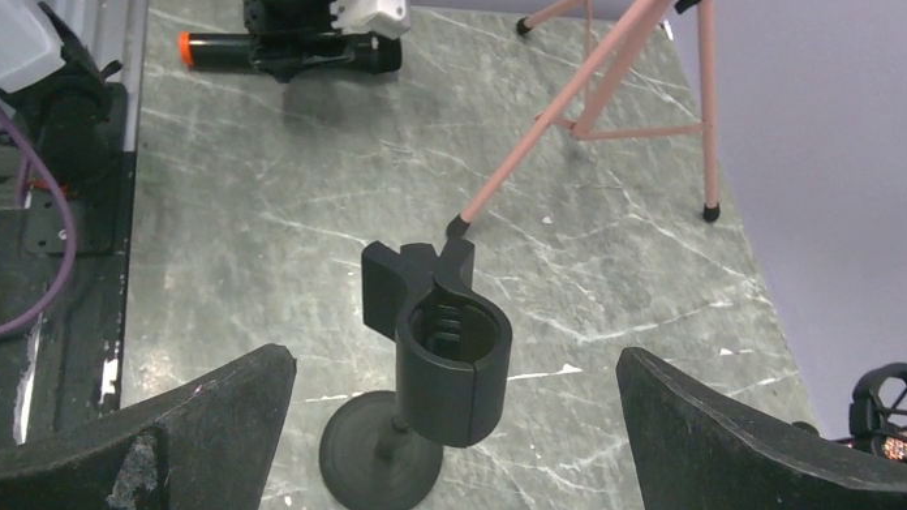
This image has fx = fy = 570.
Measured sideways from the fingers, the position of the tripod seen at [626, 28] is 137 millimeters right.
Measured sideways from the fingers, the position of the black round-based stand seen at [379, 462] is 76 millimeters left.
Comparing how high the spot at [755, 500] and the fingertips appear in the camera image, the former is lower.
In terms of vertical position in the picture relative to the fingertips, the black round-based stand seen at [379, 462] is further down.
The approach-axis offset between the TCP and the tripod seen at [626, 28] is 408 millimeters.
